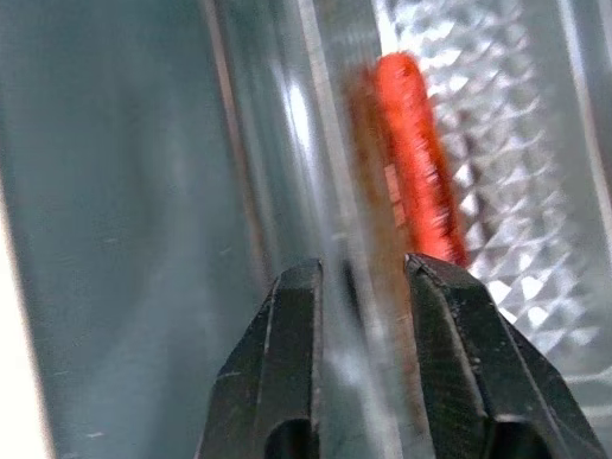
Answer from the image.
Tell me: the sausage tray at (x=508, y=185) or the surface at (x=498, y=317), which is nearer the camera?
the surface at (x=498, y=317)

Tell me: the surface at (x=554, y=298) or the surface at (x=413, y=275), which is nearer the camera?
the surface at (x=413, y=275)

Tell me: the surface at (x=479, y=387) or the surface at (x=524, y=83), which is nearer the camera?
the surface at (x=479, y=387)

